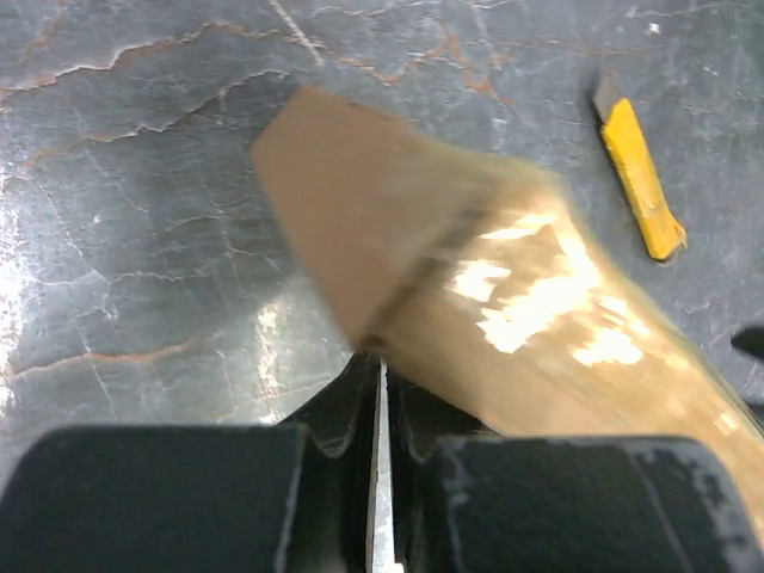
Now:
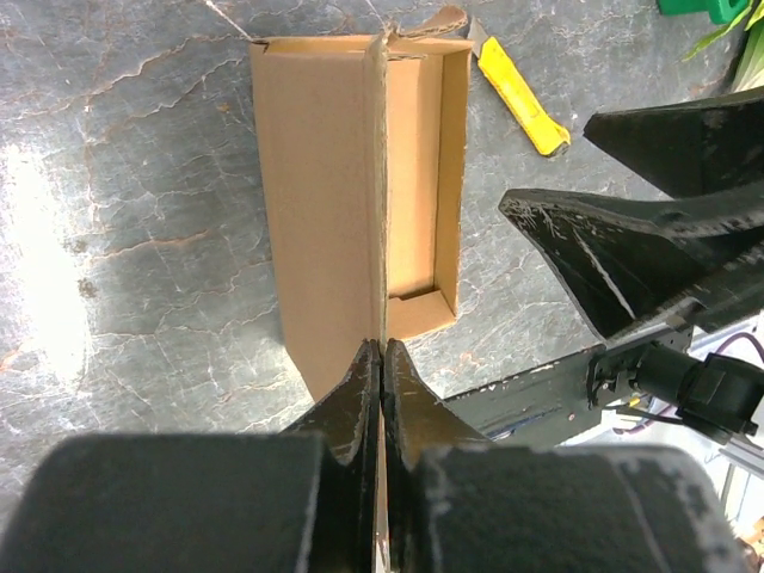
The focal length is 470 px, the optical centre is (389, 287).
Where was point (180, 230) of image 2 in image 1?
[144, 339]
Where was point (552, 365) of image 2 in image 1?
hidden
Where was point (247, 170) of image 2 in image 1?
[271, 247]
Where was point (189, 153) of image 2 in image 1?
[178, 211]
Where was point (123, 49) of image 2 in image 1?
[87, 21]
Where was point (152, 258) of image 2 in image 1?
[83, 385]
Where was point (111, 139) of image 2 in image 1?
[39, 172]
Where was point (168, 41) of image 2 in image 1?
[173, 22]
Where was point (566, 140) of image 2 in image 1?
[683, 242]
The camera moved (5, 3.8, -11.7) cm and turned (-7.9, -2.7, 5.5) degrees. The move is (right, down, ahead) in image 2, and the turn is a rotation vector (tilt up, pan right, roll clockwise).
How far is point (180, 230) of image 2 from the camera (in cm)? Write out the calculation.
In image 1: (144, 339)
Lens distortion: small
Without the rotation = (144, 339) rotated by (7.9, 2.7, -5.5) degrees = (176, 295)
Shift in y = 295 - 230 = 65 px
Pixels from centre = 295 - 287 = 8 px
Depth = (focal length * move down - pixels from centre * move ahead) / shift = (470 * 3.8 - 8 * (-11.7)) / 65 = (1786 - (-93.6)) / 65 = 1879.6 / 65 = 28.9 cm
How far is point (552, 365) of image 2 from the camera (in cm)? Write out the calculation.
In image 1: hidden, so can't triangulate
Estimated depth ~ 50.6 cm
